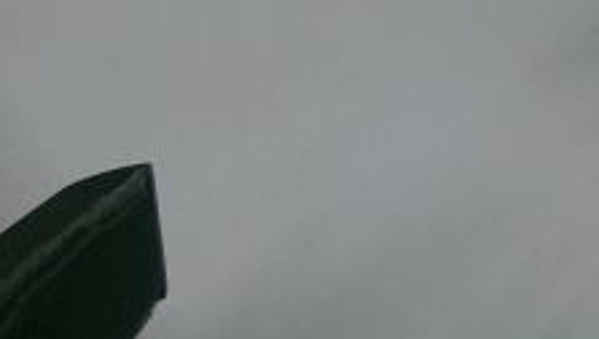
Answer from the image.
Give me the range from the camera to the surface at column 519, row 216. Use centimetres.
22
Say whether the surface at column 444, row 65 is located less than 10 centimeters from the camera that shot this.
no
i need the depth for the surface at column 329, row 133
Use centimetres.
26
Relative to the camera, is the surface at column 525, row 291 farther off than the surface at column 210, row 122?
no
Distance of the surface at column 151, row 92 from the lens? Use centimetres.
29
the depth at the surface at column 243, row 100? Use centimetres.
28
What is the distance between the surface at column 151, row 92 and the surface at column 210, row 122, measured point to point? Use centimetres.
4
